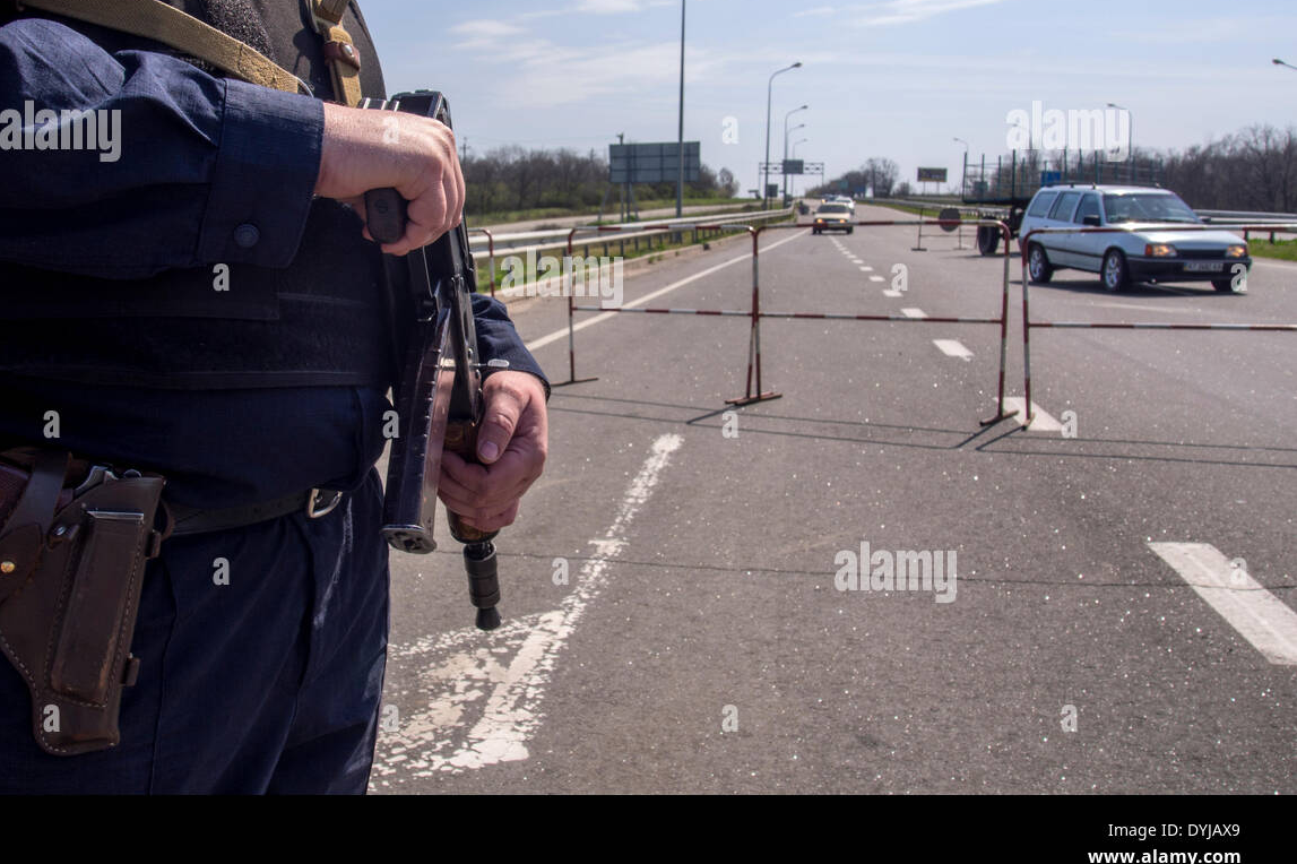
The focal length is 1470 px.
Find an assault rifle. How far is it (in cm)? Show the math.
Location: (434, 373)
Opposite edges: (408, 92), (478, 625)
Size in pixels = √((478 - 408)² + (625 - 92)²) = 538 px
Actual size ≈ 42.0 cm
Distance from the camera = focal length × actual size / size in pixels = 1470 × 42.0 / 538 = 114.8 cm
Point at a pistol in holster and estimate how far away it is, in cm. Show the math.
Location: (52, 578)
Opposite edges: (14, 464), (105, 749)
Size in pixels = √((105 - 14)² + (749 - 464)²) = 299 px
Actual size ≈ 18.2 cm
Distance from the camera = focal length × actual size / size in pixels = 1470 × 18.2 / 299 = 89.5 cm
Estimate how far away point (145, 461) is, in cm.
94.2
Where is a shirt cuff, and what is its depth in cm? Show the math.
Location: (261, 176)
Opposite edges: (243, 264), (280, 92)
Size in pixels = √((280 - 243)² + (264 - 92)²) = 176 px
Actual size ≈ 11.1 cm
Distance from the camera = focal length × actual size / size in pixels = 1470 × 11.1 / 176 = 92.7 cm
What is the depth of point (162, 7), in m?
0.970
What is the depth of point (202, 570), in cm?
97.2
